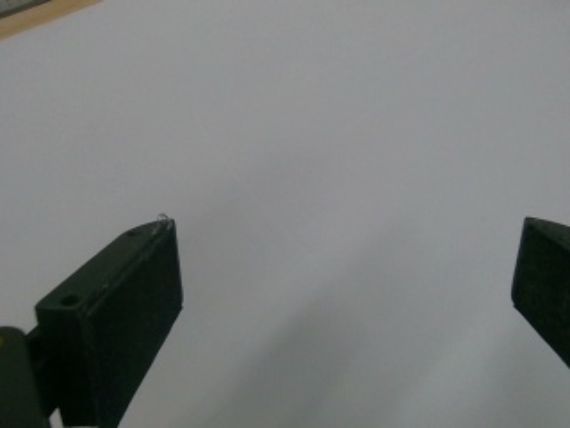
If I'm looking through this camera, how far away is the spot at 385,230?
17.2 centimetres
Give me the depth of the spot at 246,245.
17.5 centimetres
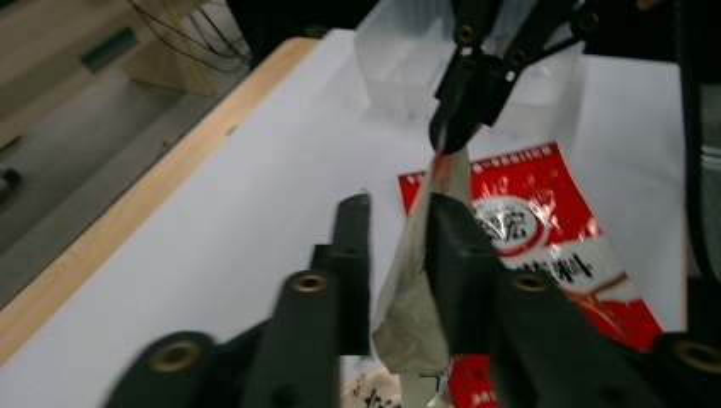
If I'm looking through this camera, how far away is the spot at 412,31?
50.0 centimetres
Give me the depth of the spot at 41,97.
113.8 centimetres
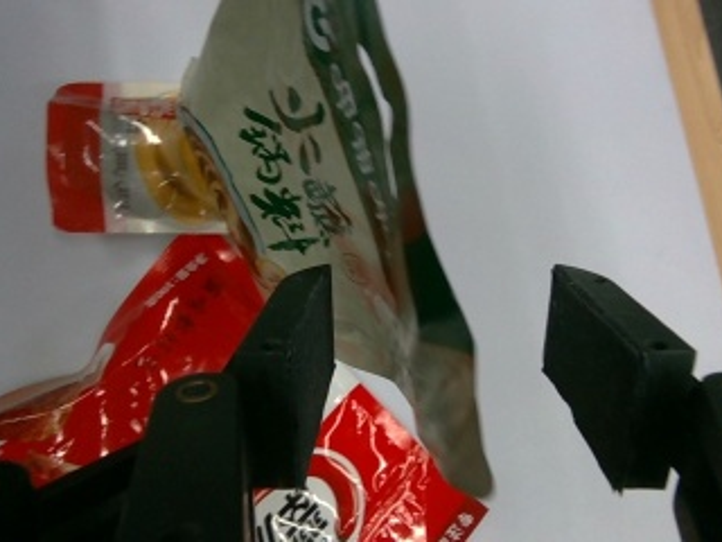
If I'm looking through this camera, how far away is the spot at 156,23?
28.6 centimetres
Give me the depth of the spot at 468,68.
33.6 centimetres
